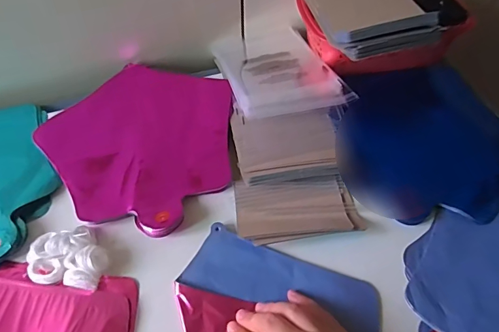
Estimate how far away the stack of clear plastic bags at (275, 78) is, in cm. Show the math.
Endpoints: (211, 45), (356, 97)
Physical span ~ 21.3 cm
Apparent span = sqrt((356 - 211)**2 + (97 - 45)**2) = 154 px
Focal length ~ 410 px
Distance = focal length * physical span / apparent span = 410 * 21.3 / 154 = 56.7 cm
